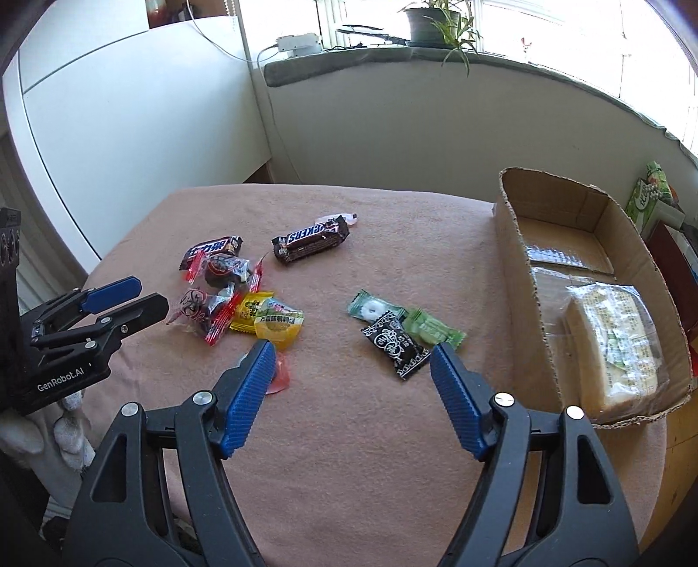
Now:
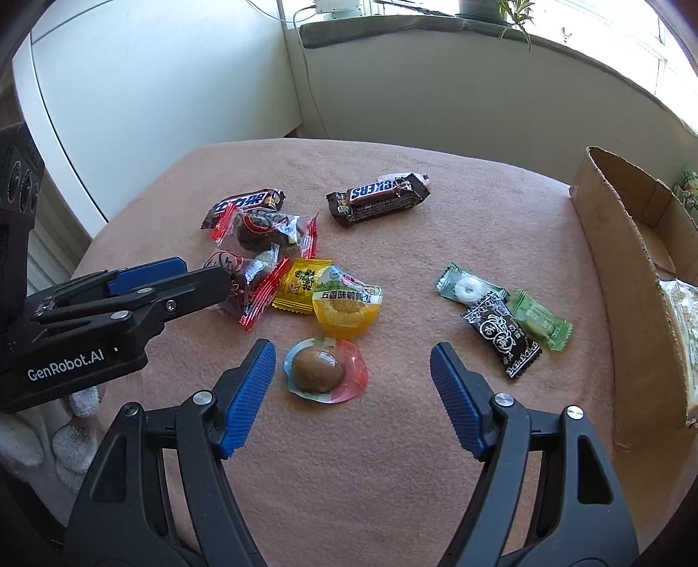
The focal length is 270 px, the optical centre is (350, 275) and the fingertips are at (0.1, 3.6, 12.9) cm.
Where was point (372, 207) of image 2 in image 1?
[304, 249]
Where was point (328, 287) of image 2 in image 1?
[265, 313]
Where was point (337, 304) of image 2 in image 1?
[271, 325]
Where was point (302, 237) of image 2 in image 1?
[251, 276]
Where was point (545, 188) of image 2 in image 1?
[468, 211]
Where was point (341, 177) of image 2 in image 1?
[286, 221]
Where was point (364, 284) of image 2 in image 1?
[292, 309]
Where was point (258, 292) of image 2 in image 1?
[218, 318]
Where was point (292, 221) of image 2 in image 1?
[243, 264]
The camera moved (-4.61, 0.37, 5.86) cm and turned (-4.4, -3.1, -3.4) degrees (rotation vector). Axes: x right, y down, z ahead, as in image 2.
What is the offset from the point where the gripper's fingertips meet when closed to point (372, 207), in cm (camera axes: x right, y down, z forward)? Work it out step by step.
In image 1: (304, 249)
Lens distortion: small
Corrected for the turn = (304, 249) rotated by (4.4, 3.1, 3.4) degrees = (321, 226)
Parallax in x = 321 - 372 = -51 px
Pixels from centre = 321 - 350 = -29 px
Depth = (focal length × move right - pixels from centre × move ahead) / parallax = (270 × (-4.61) - (-29) × 5.86) / (-51) = (-1244.7 - (-169.94)) / (-51) = -1074.76 / (-51) = 21.1 cm
Right of the camera = (x - centre x) × depth / focal length = (372 - 350) × 21.1 / 270 = 1.7 cm
Down from the camera = (y - centre y) × depth / focal length = (207 - 275) × 21.1 / 270 = -5.3 cm
From the fingertips = (right, down, depth) - fingertips = (1.7, -5.3, 21.1) - (0.1, 3.6, 12.9) = (1.6, -8.9, 8.2) cm
Would the fingertips close on that exact spot? no
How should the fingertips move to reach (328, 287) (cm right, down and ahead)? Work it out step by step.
In image 1: (265, 313)
Lens distortion: too large to triangulate
Estimated depth ≈ 15.7 cm
Right of the camera = (x - centre x) × depth / focal length = (328 - 350) × 15.7 / 270 = -1.3 cm
Down from the camera = (y - centre y) × depth / focal length = (287 - 275) × 15.7 / 270 = 0.7 cm
From the fingertips = (right, down, depth) - fingertips = (-1.3, 0.7, 15.7) - (0.1, 3.6, 12.9) = (-1.4, -2.9, 2.8) cm
Would the fingertips close on that exact spot? no
